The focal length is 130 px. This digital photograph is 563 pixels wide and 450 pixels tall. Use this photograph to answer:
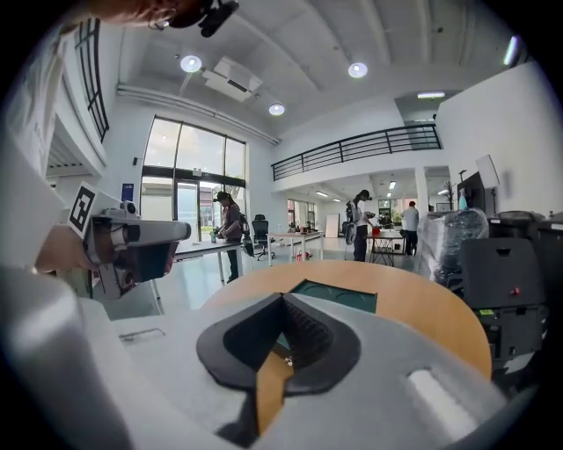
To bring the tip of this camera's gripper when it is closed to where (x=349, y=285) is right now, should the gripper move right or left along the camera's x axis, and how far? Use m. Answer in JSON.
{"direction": "right", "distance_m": 0.310}

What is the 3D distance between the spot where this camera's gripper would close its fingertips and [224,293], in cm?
52.5

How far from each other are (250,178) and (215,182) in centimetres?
124.6

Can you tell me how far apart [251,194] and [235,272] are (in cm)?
328.5

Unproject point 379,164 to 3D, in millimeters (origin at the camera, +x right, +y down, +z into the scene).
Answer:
(2672, -1688, 3031)

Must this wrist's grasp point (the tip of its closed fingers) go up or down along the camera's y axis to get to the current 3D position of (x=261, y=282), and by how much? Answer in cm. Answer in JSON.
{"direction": "down", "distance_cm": 22.6}

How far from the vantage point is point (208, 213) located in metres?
3.998

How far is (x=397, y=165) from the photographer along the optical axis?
2734mm

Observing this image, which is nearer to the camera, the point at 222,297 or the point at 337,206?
the point at 222,297

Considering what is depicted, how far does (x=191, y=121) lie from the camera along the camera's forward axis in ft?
9.904

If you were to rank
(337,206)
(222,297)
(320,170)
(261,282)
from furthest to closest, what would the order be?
(337,206), (320,170), (261,282), (222,297)

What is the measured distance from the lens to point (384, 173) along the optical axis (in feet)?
11.352

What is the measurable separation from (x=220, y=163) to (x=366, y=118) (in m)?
5.025

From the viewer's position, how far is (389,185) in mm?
4448

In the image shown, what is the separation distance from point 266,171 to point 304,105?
3.121 m

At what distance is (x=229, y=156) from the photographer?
4.262 meters

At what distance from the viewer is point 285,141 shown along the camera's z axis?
16.650 ft

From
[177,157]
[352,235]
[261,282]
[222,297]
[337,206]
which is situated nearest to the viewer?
[222,297]

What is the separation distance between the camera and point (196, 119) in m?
3.046

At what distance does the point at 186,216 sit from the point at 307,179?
159.38 inches

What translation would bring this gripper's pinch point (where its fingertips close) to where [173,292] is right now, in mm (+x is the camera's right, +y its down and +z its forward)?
(-1775, 1036, 1558)

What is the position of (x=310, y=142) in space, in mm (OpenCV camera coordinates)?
(1017, -3046, 4380)

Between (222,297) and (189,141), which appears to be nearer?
(222,297)

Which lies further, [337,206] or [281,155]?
[337,206]

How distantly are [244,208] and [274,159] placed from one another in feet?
8.621

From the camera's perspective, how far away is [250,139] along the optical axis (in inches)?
180.47

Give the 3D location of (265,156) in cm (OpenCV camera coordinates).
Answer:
(-75.4, -286.9, 516.4)
